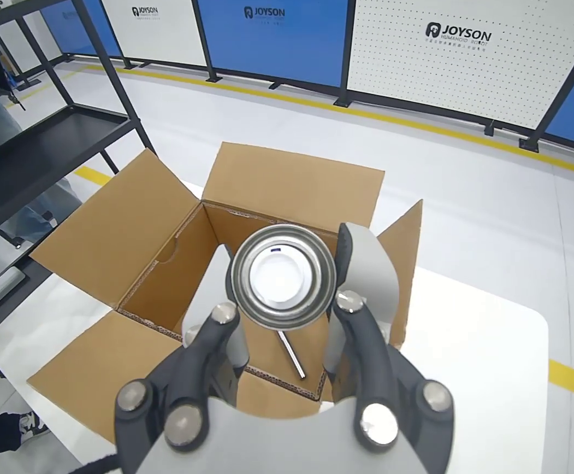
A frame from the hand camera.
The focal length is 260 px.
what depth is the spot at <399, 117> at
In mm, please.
roughly 2108mm
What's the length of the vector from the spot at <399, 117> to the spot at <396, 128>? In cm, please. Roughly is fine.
roughly 19cm
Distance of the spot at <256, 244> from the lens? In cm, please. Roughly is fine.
roughly 10cm
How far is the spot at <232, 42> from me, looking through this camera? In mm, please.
roughly 2426mm
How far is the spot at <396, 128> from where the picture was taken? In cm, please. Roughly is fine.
roughly 201cm
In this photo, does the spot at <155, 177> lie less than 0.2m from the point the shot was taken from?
nope
